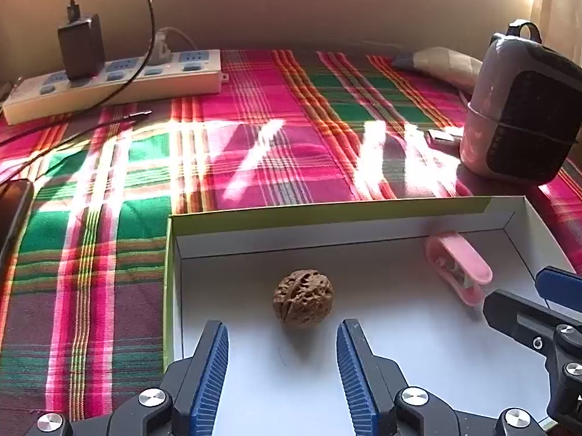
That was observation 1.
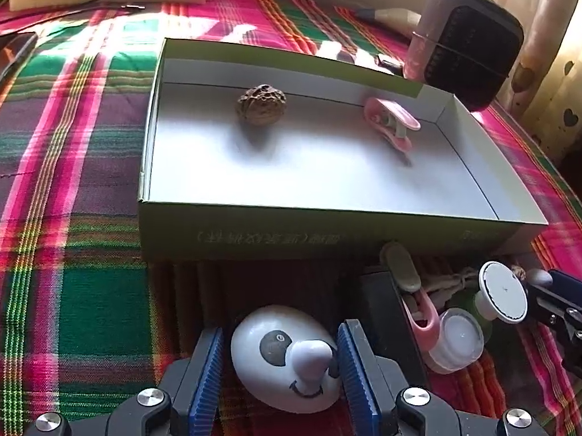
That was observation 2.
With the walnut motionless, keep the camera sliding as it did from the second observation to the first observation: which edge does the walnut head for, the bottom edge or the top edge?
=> the bottom edge
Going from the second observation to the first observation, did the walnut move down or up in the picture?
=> down
